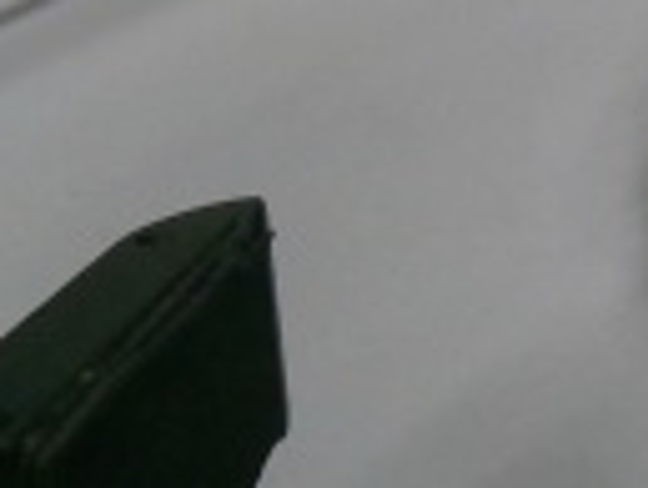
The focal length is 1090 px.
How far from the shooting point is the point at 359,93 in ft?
0.623

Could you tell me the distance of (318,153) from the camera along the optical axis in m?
0.185

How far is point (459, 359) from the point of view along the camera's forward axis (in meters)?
0.164

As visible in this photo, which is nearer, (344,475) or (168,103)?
(344,475)

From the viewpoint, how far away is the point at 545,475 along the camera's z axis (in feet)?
0.501

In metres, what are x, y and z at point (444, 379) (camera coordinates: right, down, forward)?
(0.018, 0.020, 0.162)

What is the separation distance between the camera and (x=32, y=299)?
179 mm

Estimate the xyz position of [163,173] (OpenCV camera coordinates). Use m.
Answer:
(-0.024, -0.012, 0.187)

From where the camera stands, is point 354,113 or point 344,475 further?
point 354,113

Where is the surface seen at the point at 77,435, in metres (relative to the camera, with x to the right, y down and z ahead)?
(-0.014, 0.011, 0.070)

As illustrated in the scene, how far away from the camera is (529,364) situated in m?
0.161

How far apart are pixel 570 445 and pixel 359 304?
0.039 meters

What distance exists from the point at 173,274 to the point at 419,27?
0.119 m

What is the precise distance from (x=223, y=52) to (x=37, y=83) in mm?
30

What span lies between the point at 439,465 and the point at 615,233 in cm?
4.6

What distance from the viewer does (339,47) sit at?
0.195m

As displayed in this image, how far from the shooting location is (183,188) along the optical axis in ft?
0.607

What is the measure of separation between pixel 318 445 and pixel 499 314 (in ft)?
0.106

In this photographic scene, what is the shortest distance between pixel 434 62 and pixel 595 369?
63mm

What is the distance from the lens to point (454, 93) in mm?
187
